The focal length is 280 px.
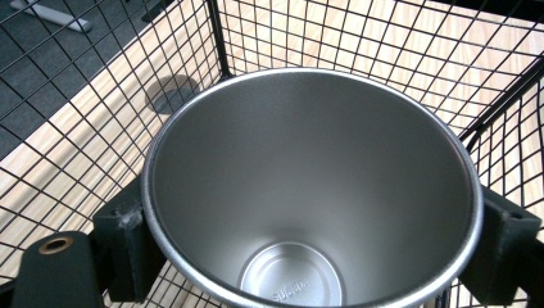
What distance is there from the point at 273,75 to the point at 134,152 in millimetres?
179

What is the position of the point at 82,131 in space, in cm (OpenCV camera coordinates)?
(-16.0, -1.9, 23.3)

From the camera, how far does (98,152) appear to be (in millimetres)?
224

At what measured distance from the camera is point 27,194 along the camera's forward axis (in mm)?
202

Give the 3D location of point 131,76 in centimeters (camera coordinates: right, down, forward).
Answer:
(-13.6, -7.6, 26.9)

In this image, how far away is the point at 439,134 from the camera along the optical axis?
7.3 cm

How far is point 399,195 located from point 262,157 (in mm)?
49

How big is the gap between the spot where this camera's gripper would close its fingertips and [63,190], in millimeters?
188

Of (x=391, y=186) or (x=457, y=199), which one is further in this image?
(x=391, y=186)

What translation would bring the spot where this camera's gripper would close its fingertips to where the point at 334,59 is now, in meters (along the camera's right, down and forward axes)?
(0.053, -0.103, 0.168)

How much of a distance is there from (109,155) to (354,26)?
0.280 meters

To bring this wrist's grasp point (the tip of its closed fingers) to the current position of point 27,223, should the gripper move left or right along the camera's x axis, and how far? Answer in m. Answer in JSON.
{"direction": "left", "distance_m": 0.178}

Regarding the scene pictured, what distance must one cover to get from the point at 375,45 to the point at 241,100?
0.254 meters

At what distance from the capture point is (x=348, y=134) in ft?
0.315

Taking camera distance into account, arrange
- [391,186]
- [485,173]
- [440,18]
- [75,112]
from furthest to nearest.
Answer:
[440,18] > [75,112] > [485,173] > [391,186]

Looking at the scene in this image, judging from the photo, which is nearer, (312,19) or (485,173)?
(485,173)

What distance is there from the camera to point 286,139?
102mm

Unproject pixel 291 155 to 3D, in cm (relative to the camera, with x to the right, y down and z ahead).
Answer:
(0.8, 0.1, 10.7)

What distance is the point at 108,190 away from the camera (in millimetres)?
204

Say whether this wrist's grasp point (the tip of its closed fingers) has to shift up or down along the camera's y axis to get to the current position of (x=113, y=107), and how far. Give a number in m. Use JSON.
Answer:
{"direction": "up", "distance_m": 0.049}

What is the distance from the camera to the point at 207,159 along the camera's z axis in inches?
3.56

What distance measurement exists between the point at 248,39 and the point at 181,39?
73mm

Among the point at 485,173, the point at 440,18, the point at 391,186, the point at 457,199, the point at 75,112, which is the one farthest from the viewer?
the point at 440,18

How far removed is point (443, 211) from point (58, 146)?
26.6 centimetres

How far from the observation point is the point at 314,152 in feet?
0.344

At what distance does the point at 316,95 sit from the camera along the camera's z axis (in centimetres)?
9.1

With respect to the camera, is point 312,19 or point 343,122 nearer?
point 343,122
